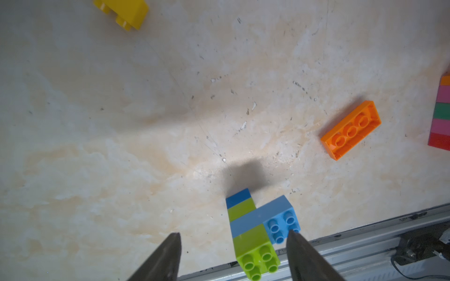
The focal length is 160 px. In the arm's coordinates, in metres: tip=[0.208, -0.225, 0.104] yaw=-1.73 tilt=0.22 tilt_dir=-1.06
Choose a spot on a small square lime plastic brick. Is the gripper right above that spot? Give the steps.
Small square lime plastic brick: at (256, 256)
Where the gripper would land: (216, 168)
Gap right in the image ≈ 0.025 m
Gap up in the image ≈ -0.045 m
Image right, in the arm's axes = (cos(yaw), sin(yaw)) = (cos(-1.73), sin(-1.73)) = (-0.159, -0.987)
Image up, in the arm's axes = (-sin(yaw), cos(yaw)) = (0.987, -0.159)
Move = gap right × image right + gap up × image up = 0.025 × (-0.159, -0.987) + (-0.045) × (0.987, -0.159) = (-0.048, -0.018) m
New position = tip + move = (0.208, -0.225) + (-0.048, -0.018) = (0.160, -0.243) m
Length of the move = √((-0.048)² + (-0.018)²) = 0.051 m
Lined up (within 0.02 m)? 0.051 ≥ 0.02, so no
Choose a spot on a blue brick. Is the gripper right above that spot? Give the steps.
Blue brick: at (275, 215)
Where the gripper would land: (216, 168)
Gap right in the image ≈ 0.051 m
Gap up in the image ≈ -0.025 m
Image right, in the arm's axes = (cos(yaw), sin(yaw)) = (cos(-1.73), sin(-1.73)) = (-0.159, -0.987)
Image up, in the arm's axes = (-sin(yaw), cos(yaw)) = (0.987, -0.159)
Move = gap right × image right + gap up × image up = 0.051 × (-0.159, -0.987) + (-0.025) × (0.987, -0.159) = (-0.033, -0.046) m
New position = tip + move = (0.208, -0.225) + (-0.033, -0.046) = (0.175, -0.271) m
Length of the move = √((-0.033)² + (-0.046)²) = 0.057 m
Lined up (within 0.02 m)? 0.057 ≥ 0.02, so no
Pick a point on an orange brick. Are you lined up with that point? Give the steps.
Orange brick: at (361, 121)
Where the gripper would land: (216, 168)
Gap right in the image ≈ 0.166 m
Gap up in the image ≈ 0.049 m
Image right, in the arm's axes = (cos(yaw), sin(yaw)) = (cos(-1.73), sin(-1.73)) = (-0.159, -0.987)
Image up, in the arm's axes = (-sin(yaw), cos(yaw)) = (0.987, -0.159)
Move = gap right × image right + gap up × image up = 0.166 × (-0.159, -0.987) + 0.049 × (0.987, -0.159) = (0.022, -0.172) m
New position = tip + move = (0.208, -0.225) + (0.022, -0.172) = (0.230, -0.397) m
Length of the move = √(0.022² + (-0.172)²) = 0.173 m
Lined up (within 0.02 m)? 0.173 ≥ 0.02, so no
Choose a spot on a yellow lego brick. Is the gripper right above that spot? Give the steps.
Yellow lego brick: at (132, 10)
Where the gripper would land: (216, 168)
Gap right in the image ≈ -0.060 m
Gap up in the image ≈ 0.131 m
Image right, in the arm's axes = (cos(yaw), sin(yaw)) = (cos(-1.73), sin(-1.73)) = (-0.159, -0.987)
Image up, in the arm's axes = (-sin(yaw), cos(yaw)) = (0.987, -0.159)
Move = gap right × image right + gap up × image up = -0.060 × (-0.159, -0.987) + 0.131 × (0.987, -0.159) = (0.139, 0.038) m
New position = tip + move = (0.208, -0.225) + (0.139, 0.038) = (0.347, -0.187) m
Length of the move = √(0.139² + 0.038²) = 0.144 m
Lined up (within 0.02 m)? 0.144 ≥ 0.02, so no
